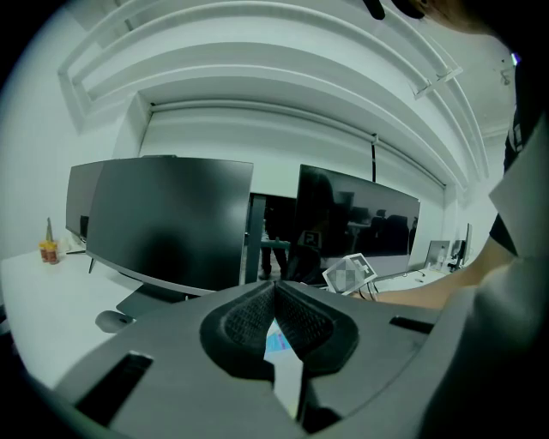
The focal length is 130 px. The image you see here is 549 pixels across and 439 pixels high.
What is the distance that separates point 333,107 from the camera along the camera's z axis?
66.6cm

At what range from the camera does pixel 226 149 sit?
718 millimetres

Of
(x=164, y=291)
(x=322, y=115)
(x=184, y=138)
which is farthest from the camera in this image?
(x=322, y=115)

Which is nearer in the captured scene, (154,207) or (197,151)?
(154,207)

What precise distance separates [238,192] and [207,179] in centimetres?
8.3

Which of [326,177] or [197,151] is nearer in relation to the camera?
[326,177]

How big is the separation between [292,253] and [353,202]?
0.247 m

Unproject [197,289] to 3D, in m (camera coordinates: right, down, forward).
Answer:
(-0.181, 0.168, 0.253)

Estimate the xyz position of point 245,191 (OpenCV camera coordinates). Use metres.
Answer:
(-0.068, -0.060, 0.292)

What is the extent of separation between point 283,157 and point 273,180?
0.544 ft

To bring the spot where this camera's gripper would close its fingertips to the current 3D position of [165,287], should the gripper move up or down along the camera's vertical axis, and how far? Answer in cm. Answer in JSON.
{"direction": "down", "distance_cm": 12.0}

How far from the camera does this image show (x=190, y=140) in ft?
2.226

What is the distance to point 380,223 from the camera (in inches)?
15.67

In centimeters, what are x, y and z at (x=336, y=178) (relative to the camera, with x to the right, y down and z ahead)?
(17.9, -11.3, 35.1)

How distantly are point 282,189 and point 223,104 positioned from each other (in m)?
0.709

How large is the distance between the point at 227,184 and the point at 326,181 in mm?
263

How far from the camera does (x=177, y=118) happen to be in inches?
25.53

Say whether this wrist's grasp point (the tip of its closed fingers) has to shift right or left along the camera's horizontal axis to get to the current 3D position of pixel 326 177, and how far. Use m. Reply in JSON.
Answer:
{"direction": "right", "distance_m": 0.137}

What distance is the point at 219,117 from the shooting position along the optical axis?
693 mm

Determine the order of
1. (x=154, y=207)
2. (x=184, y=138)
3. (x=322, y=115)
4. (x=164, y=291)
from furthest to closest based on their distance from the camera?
(x=322, y=115) > (x=184, y=138) > (x=164, y=291) > (x=154, y=207)

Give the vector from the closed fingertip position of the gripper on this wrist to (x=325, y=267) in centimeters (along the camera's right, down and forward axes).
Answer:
(14.8, 10.1, 26.3)

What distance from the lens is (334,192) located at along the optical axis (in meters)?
0.354

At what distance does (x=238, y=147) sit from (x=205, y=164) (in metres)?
0.541

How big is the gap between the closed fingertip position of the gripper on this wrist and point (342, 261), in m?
0.175

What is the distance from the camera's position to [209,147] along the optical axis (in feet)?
2.301

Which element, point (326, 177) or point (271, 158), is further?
point (271, 158)

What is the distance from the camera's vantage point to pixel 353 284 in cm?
19.6
